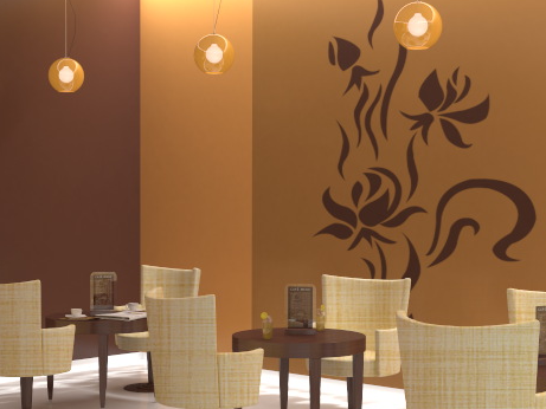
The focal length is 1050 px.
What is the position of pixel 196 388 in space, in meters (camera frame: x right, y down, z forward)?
(-0.44, 1.05, 5.98)

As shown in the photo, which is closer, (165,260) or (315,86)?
(315,86)

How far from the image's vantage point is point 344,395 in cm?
844

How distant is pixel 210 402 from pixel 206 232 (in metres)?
3.79

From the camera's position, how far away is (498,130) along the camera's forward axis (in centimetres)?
760

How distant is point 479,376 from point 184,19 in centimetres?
610

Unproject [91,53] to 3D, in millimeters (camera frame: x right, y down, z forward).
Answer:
(-1690, -1406, 9867)

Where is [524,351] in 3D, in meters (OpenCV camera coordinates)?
(1.10, 0.65, 4.57)

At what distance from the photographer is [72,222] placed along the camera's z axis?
9.69 m

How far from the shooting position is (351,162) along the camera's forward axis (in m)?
8.52

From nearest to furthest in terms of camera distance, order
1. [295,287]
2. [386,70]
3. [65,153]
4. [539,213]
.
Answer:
[295,287] → [539,213] → [386,70] → [65,153]

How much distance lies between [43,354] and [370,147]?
3030 millimetres

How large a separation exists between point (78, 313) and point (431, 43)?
130 inches

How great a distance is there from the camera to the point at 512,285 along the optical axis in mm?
7507

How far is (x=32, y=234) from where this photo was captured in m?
9.35

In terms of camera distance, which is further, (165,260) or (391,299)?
(165,260)

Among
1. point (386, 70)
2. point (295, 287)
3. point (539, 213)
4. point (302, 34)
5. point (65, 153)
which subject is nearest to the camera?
point (295, 287)

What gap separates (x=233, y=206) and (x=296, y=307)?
2.67 metres

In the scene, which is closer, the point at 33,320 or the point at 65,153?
the point at 33,320

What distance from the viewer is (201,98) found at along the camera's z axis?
971 cm

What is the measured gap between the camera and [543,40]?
737 centimetres

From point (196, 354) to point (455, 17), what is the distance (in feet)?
11.3

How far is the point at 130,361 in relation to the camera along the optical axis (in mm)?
10330
